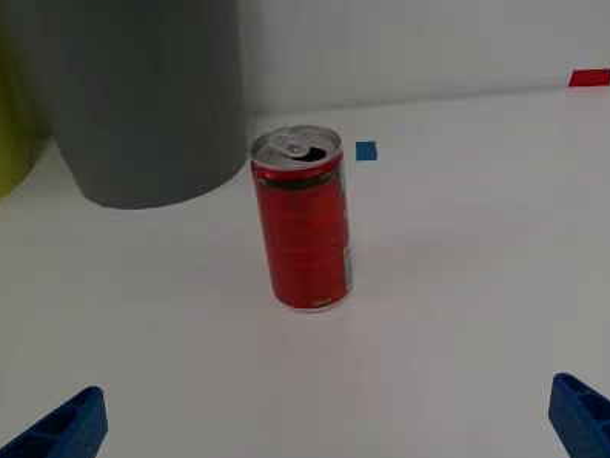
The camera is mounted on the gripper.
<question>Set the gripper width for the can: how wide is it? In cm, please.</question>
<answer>5.0 cm</answer>
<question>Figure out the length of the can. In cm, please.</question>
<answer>10.8 cm</answer>
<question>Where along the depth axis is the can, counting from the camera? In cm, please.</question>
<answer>33.2 cm</answer>
